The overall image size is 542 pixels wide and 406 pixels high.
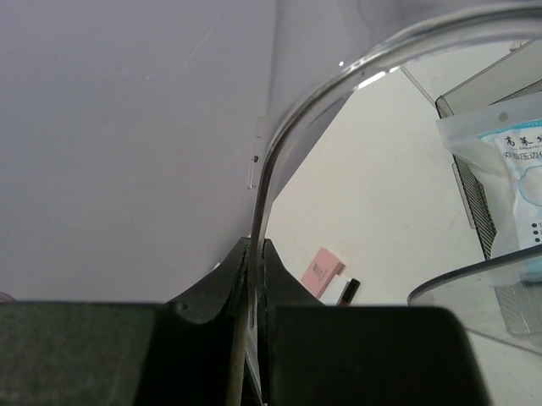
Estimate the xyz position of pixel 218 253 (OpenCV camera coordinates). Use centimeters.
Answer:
(-13.6, 11.8, 86.5)

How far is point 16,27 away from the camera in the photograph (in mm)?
488

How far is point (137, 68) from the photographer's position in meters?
0.58

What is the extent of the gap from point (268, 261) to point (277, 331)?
0.262 feet

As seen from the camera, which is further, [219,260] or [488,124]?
[219,260]

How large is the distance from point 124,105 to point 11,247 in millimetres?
365

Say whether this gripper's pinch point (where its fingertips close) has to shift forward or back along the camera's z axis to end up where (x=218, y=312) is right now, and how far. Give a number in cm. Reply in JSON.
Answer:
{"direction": "back", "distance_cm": 8.2}

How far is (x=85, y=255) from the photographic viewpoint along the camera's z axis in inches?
28.43

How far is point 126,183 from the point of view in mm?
678

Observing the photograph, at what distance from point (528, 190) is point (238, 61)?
541 millimetres

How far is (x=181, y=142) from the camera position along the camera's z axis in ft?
2.23

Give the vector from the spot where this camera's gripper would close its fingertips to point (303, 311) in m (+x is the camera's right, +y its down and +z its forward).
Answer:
(0.010, -0.006, -0.116)

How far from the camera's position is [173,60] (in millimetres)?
598

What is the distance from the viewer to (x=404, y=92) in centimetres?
60.6

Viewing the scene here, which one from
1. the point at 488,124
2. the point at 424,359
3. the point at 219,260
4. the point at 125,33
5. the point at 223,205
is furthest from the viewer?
the point at 219,260

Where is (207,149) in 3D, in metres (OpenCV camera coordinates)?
(-0.135, -0.125, 0.706)

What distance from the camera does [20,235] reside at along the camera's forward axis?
643 millimetres

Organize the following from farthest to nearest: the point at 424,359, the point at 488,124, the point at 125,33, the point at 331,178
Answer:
the point at 331,178
the point at 125,33
the point at 488,124
the point at 424,359

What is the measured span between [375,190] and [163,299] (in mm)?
616

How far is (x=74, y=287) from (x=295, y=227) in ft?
1.71

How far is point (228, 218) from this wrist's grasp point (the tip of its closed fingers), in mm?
676

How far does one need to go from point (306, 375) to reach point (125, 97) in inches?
26.19

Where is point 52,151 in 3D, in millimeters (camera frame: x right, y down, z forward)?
(-394, -101, 590)

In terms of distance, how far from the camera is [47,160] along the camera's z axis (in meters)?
0.59

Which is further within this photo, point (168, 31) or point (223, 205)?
point (223, 205)

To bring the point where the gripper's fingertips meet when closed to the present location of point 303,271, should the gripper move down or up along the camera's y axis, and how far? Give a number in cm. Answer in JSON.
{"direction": "down", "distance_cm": 10.5}
